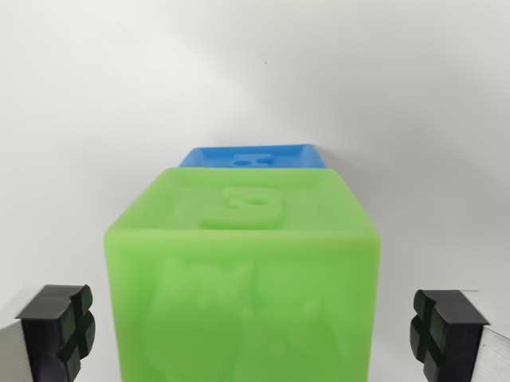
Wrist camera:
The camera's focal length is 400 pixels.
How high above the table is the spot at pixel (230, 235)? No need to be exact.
About 102 mm
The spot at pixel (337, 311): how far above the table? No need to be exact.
About 105 mm
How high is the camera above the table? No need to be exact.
About 178 mm
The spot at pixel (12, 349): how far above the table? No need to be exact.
About 105 mm
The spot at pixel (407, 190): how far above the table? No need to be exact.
About 0 mm
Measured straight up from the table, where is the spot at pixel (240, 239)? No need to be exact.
About 104 mm
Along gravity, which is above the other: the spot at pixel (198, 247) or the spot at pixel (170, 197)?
The spot at pixel (198, 247)
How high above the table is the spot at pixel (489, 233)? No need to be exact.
About 0 mm
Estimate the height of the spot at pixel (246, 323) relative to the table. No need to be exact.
About 104 mm
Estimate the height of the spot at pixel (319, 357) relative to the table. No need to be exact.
About 105 mm
